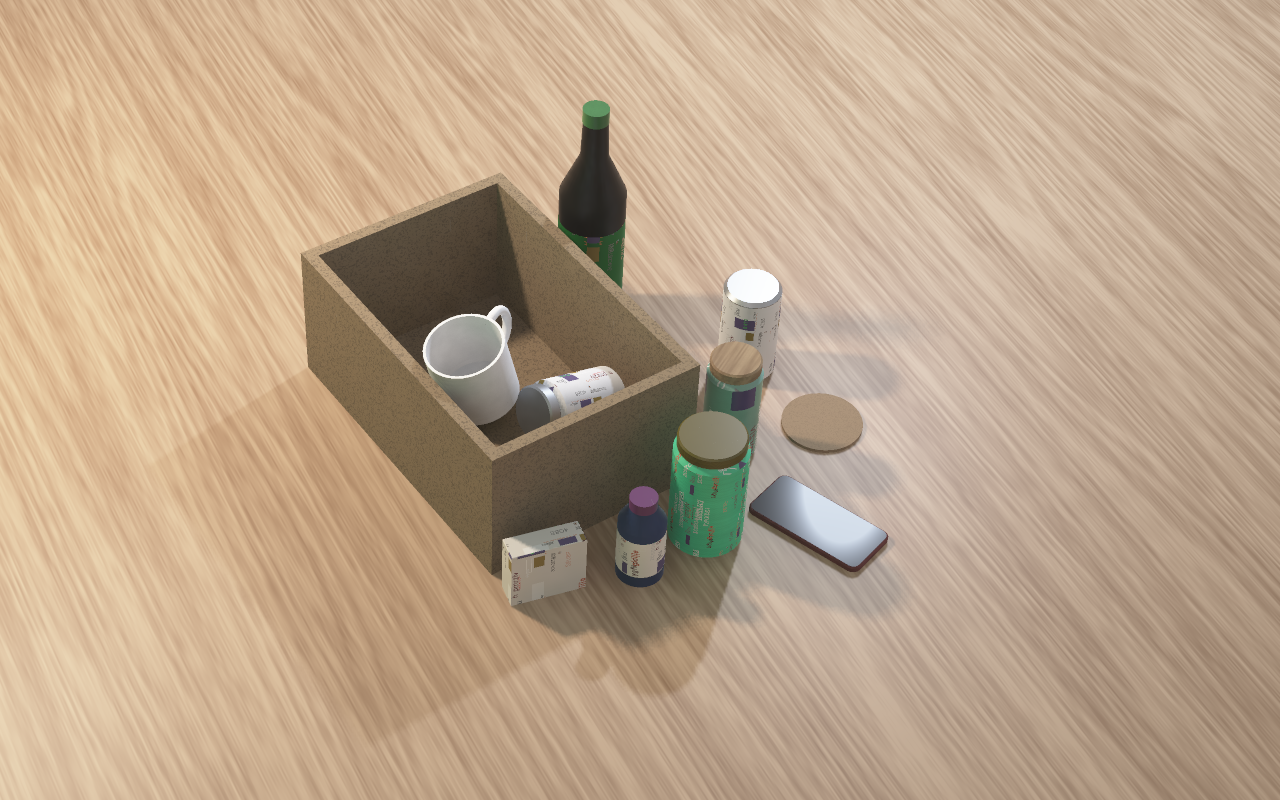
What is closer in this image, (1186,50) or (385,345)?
(385,345)

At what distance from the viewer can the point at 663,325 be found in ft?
9.633

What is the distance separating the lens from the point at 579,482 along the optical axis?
2.638 metres

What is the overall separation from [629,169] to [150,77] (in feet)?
2.083

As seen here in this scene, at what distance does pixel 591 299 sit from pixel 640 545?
0.312 meters

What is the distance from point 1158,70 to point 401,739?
4.853 feet

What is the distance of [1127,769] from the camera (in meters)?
2.494

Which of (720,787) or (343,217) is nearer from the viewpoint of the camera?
(720,787)

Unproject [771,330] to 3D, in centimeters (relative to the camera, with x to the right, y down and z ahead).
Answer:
(14.7, -7.8, 282.3)

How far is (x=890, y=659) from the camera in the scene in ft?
8.476

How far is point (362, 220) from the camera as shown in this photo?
3.049m

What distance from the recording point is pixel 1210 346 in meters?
2.952

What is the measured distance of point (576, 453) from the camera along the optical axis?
260.4 cm

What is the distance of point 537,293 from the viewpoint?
9.404ft

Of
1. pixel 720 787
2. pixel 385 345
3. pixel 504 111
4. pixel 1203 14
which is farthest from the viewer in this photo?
pixel 1203 14

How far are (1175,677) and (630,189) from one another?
3.100ft

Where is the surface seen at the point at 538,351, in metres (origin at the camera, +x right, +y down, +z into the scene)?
(-0.116, -0.056, 2.890)
